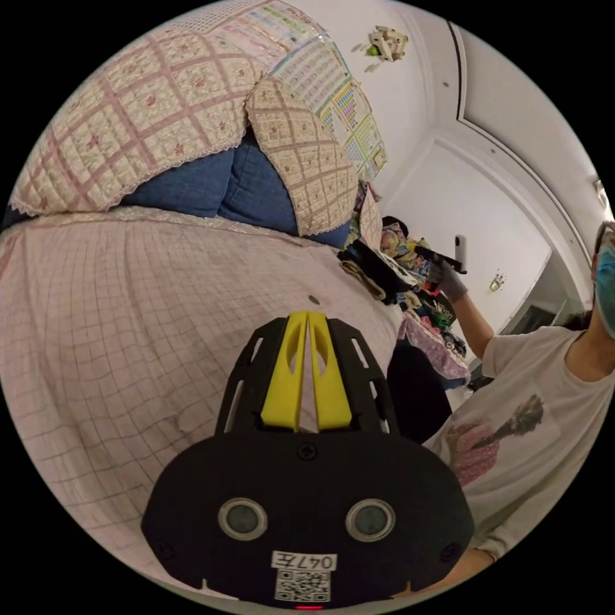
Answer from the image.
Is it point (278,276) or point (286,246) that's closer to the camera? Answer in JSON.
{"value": "point (278,276)"}
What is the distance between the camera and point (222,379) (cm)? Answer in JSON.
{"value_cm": 17.2}
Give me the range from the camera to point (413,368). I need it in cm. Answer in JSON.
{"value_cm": 49.2}
